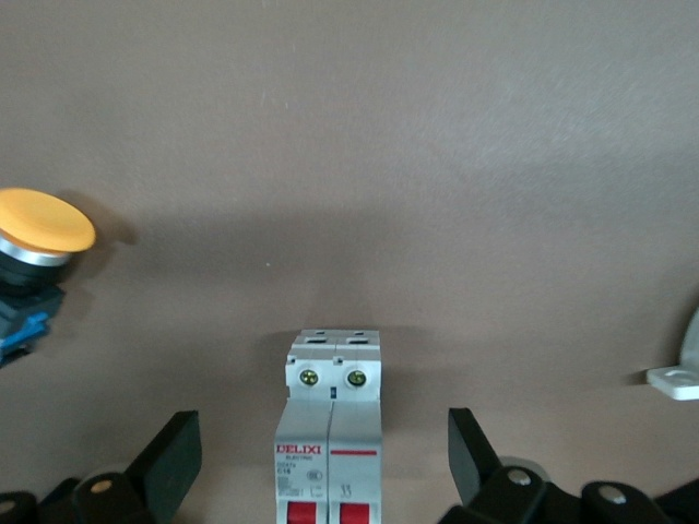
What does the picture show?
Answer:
It shows a gripper's view of a plain surface with a white circuit breaker, a yellow-capped push button and a partly visible white object.
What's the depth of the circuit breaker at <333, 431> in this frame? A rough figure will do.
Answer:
14 cm
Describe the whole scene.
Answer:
A white two-pole DELIXI circuit breaker with red parts lies on a plain grey-brown surface, between the black gripper fingers at the bottom of the view. At the left edge is a push button with a yellow-orange cap, a silver ring and a dark and blue base. Part of a white object shows at the right edge.
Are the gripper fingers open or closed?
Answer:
Open
